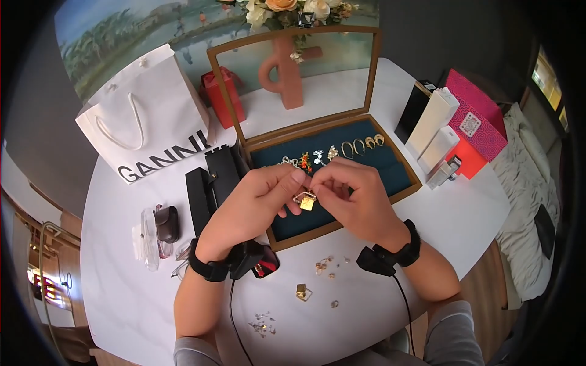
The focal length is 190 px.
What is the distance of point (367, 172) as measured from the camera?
0.196m

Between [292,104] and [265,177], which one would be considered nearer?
[265,177]

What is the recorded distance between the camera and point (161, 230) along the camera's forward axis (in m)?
0.340

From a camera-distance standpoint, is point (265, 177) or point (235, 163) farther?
point (235, 163)

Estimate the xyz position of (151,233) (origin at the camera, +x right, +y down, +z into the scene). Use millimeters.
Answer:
(-351, 135, 373)

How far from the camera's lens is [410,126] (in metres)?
0.392

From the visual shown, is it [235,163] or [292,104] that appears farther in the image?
[292,104]

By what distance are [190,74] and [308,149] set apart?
1.489 feet

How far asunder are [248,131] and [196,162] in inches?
6.52

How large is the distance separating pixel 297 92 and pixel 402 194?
0.387 m

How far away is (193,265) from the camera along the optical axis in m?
0.191

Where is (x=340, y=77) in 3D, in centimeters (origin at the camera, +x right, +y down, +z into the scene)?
(18.1, -35.9, 56.2)

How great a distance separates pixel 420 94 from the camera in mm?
310

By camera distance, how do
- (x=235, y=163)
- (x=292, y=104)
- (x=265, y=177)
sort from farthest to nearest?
(x=292, y=104) → (x=235, y=163) → (x=265, y=177)

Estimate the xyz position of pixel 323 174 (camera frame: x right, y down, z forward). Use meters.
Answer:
(0.043, -0.007, 0.223)

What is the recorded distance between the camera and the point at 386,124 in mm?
485

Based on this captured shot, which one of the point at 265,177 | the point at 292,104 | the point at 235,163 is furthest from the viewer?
the point at 292,104

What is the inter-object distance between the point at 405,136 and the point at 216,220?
1.602 feet

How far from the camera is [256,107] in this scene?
55.0 cm

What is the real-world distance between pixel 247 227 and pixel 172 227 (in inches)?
10.70

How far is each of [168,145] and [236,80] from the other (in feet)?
0.857

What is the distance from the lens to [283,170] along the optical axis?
224 mm

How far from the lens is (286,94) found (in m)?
0.494
